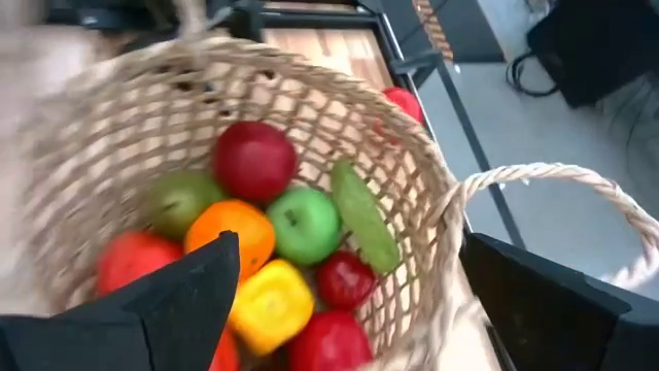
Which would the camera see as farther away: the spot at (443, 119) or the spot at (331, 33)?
spot at (443, 119)
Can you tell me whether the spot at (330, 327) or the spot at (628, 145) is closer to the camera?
spot at (330, 327)
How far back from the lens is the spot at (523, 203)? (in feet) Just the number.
5.6
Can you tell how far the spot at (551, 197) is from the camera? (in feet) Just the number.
5.9
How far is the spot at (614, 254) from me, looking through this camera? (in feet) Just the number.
5.8
